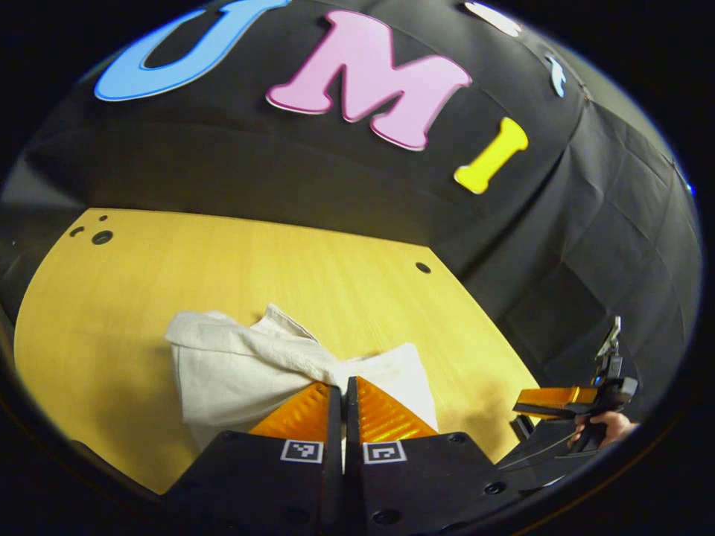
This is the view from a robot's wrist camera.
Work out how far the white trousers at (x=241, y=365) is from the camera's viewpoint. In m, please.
~0.124 meters.
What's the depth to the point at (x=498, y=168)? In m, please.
~0.527 meters.
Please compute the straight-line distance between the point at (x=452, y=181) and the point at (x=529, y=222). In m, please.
~0.484 meters.
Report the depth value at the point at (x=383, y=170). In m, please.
~0.483 meters.
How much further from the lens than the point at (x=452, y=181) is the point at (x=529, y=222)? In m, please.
~0.204 meters.
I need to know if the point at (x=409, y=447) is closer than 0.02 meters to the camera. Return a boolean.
False
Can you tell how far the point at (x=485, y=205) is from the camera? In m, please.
~0.652 meters.
